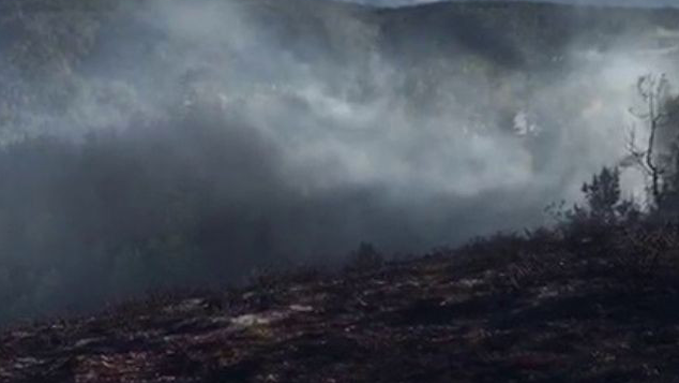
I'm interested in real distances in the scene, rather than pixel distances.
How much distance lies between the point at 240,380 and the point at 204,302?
4886mm

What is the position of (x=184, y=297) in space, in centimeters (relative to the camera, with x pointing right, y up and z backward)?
(-240, -165, -1685)

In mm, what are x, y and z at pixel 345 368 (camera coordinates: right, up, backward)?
(60, -1778, -10900)

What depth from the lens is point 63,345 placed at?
46.3 feet

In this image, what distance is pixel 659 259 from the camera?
43.7ft

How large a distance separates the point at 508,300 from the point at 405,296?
1673 millimetres

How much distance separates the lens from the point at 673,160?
57.8 meters

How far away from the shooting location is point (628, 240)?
582 inches

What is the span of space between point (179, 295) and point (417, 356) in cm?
715

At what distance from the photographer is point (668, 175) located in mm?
55668

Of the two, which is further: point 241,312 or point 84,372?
point 241,312

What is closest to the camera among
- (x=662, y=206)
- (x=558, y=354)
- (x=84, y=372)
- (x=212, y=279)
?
(x=558, y=354)

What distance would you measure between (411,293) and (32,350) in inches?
196

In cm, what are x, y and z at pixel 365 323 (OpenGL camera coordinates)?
(31, -156, -1285)

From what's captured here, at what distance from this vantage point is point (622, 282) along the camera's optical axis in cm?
1258

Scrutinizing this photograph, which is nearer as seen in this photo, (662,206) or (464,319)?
(464,319)

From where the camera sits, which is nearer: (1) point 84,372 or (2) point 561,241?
(1) point 84,372

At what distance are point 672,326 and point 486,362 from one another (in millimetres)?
1924

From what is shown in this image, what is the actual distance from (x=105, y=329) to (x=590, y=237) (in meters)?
7.27

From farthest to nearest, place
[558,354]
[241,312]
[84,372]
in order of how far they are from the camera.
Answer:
1. [241,312]
2. [84,372]
3. [558,354]

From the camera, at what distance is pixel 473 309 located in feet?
41.9

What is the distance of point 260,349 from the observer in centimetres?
1216

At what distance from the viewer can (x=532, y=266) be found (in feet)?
47.0
